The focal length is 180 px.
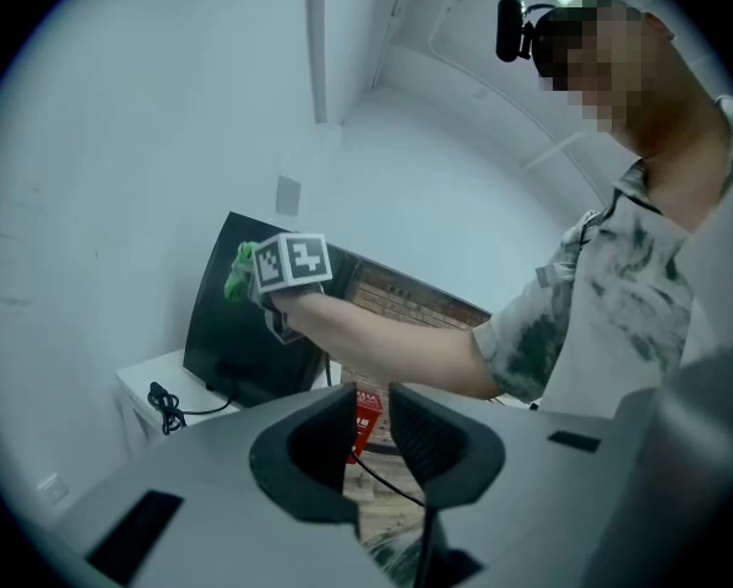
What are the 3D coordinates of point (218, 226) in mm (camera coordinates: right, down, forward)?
(-610, -274, 624)

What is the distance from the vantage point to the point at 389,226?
1.177 m

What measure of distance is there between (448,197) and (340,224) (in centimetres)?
84.9

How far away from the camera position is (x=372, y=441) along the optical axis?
128.2 centimetres

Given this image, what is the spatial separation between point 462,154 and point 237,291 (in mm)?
1891

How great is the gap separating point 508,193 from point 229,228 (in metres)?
2.055

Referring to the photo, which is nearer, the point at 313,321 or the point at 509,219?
the point at 313,321

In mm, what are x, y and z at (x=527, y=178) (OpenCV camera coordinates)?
(1712, -1232, 1376)

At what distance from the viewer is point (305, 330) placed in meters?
0.245

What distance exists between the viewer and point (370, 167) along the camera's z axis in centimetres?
116.6

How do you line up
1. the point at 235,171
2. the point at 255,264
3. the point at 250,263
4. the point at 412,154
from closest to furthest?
1. the point at 255,264
2. the point at 250,263
3. the point at 235,171
4. the point at 412,154

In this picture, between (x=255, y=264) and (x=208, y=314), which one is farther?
(x=208, y=314)

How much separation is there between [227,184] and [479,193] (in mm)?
1711

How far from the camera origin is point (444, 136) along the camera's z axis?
1.246m

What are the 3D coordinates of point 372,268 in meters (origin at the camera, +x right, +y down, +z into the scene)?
(0.039, -0.186, 1.319)

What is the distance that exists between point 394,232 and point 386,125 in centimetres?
96.1

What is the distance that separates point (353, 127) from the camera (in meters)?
1.153

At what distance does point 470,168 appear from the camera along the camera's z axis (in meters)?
1.272

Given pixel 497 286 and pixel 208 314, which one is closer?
pixel 208 314

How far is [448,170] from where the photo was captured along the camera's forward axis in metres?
1.242

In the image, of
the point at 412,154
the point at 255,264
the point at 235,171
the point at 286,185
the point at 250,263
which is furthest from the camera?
the point at 412,154

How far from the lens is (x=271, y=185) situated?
0.873 metres

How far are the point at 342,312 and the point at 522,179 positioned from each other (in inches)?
91.66
